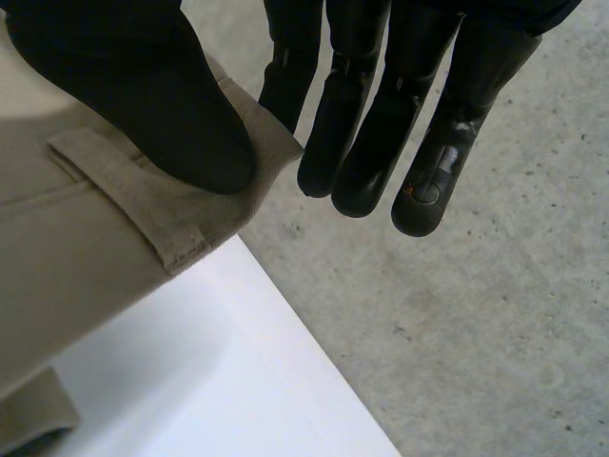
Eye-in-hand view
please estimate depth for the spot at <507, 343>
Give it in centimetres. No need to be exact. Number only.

50

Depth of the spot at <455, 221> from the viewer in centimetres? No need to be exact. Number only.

51

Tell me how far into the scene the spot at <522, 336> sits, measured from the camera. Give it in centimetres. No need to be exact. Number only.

50

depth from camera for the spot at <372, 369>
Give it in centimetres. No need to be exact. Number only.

54

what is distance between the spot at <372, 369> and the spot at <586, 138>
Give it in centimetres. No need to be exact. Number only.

42

